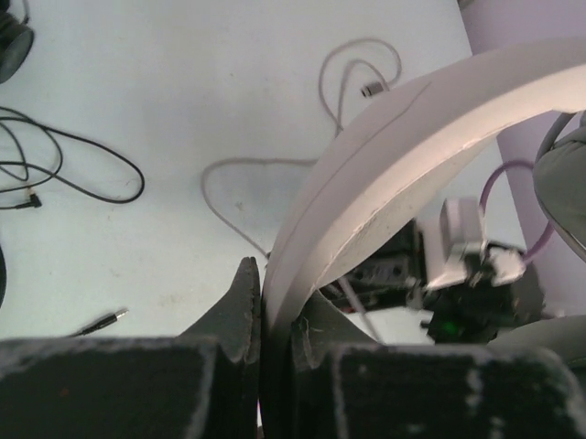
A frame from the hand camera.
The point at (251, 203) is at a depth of 0.52 meters.
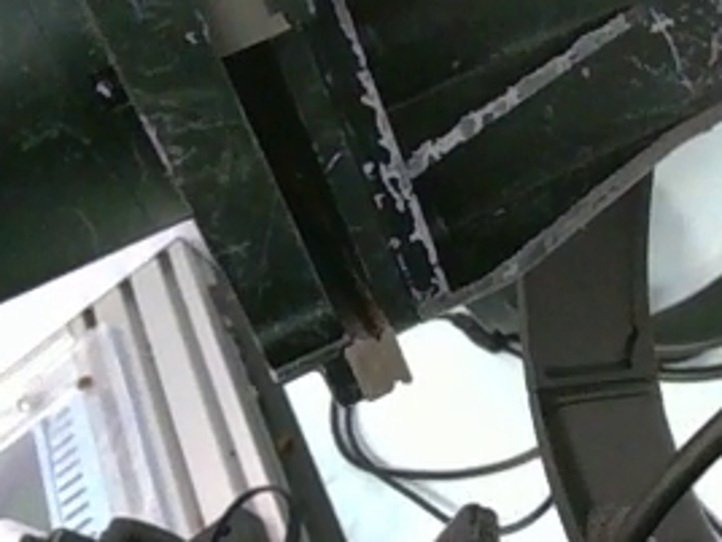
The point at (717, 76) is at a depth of 0.18 meters.
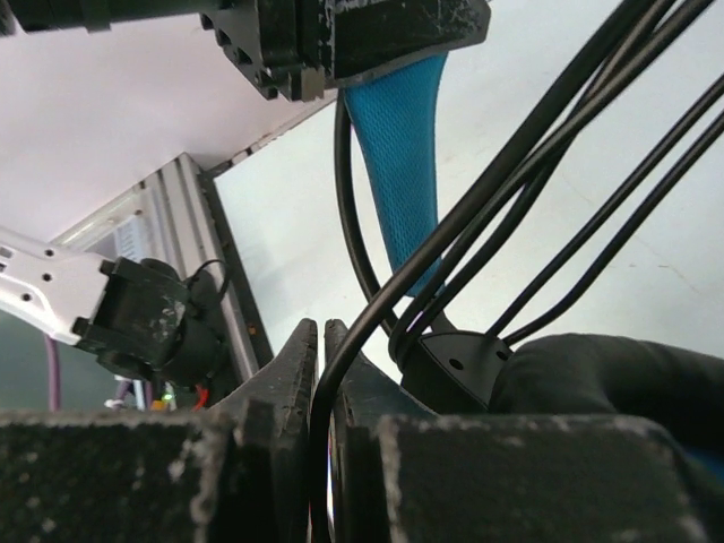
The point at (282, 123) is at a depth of 0.67 meters.
